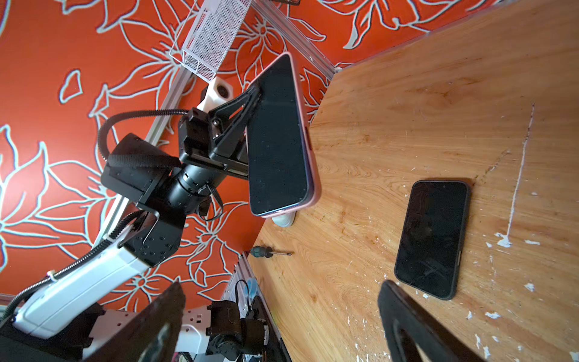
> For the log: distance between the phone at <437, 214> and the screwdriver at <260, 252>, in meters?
0.473 meters
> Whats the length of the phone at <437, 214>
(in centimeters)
15.1 centimeters
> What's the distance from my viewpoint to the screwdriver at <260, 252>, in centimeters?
62.6 centimeters
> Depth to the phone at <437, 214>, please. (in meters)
0.295 meters
